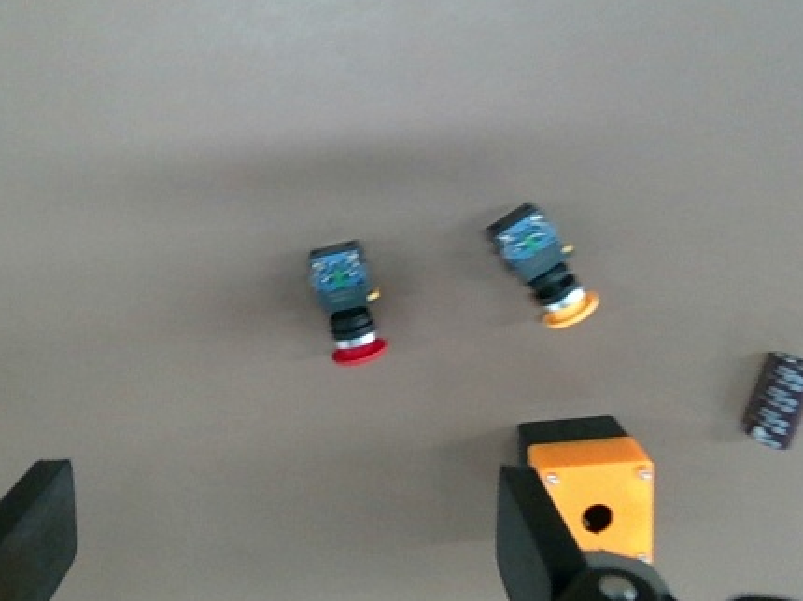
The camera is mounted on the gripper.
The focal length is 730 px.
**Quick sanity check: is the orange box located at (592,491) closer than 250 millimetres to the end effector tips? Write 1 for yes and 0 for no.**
0

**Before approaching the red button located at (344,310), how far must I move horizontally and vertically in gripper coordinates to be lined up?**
right: 16 millimetres, then down: 35 millimetres

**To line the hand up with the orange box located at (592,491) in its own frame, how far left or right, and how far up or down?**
right: 176 millimetres, then down: 149 millimetres

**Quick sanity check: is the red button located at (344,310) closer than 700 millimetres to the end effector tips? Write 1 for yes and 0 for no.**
1

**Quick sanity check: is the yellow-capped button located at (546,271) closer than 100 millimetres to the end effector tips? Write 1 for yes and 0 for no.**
0

